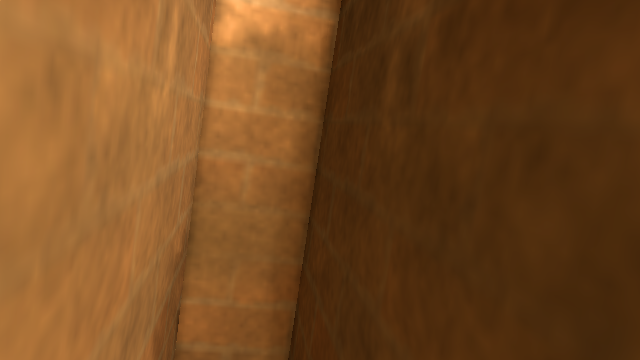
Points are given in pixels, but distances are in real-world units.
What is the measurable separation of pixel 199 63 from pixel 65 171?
428 millimetres

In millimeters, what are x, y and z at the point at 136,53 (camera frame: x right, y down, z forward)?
(-111, -77, 261)

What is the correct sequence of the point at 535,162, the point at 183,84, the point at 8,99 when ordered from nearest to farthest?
the point at 8,99
the point at 535,162
the point at 183,84

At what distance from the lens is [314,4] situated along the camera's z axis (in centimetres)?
71.0

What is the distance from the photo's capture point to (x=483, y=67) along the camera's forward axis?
249mm

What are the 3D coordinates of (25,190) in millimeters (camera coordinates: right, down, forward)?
(-100, 4, 146)

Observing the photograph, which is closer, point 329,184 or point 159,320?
point 159,320

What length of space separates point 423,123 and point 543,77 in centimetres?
12.9

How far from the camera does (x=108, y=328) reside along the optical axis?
0.28 metres

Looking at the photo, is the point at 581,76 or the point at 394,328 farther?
the point at 394,328

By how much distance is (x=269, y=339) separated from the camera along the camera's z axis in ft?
2.55

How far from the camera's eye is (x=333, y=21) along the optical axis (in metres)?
0.72

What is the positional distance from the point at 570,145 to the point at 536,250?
0.154 feet

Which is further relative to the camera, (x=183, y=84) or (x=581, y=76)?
(x=183, y=84)

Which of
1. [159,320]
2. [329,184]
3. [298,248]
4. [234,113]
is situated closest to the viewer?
[159,320]

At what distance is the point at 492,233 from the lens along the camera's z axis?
220 mm

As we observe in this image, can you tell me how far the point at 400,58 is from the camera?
392 mm

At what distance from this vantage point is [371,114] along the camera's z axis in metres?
0.46

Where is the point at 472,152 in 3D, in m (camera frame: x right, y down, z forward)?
(0.088, -0.016, 0.249)

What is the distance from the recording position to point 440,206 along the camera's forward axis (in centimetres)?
28.0

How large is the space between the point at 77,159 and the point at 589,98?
21.4 centimetres

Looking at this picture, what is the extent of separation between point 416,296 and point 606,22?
19.8cm

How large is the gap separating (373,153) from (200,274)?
1.449 ft
